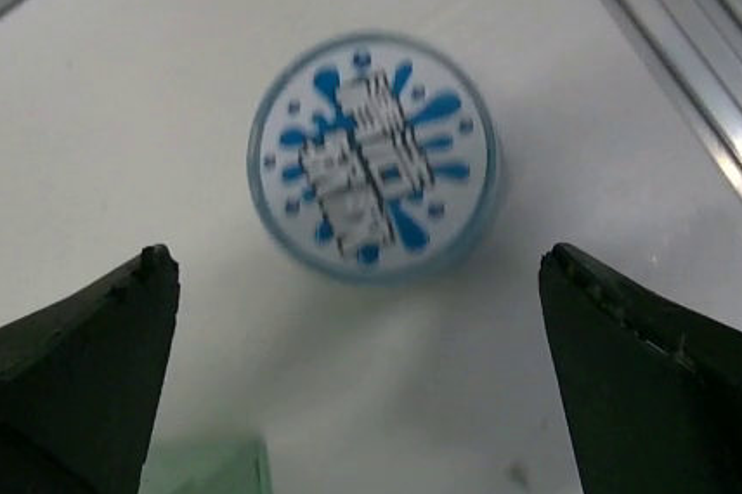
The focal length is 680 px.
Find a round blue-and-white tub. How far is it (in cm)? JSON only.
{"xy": [373, 158], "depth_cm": 16.8}
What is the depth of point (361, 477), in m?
0.23
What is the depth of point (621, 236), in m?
0.22
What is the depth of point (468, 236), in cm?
16.3
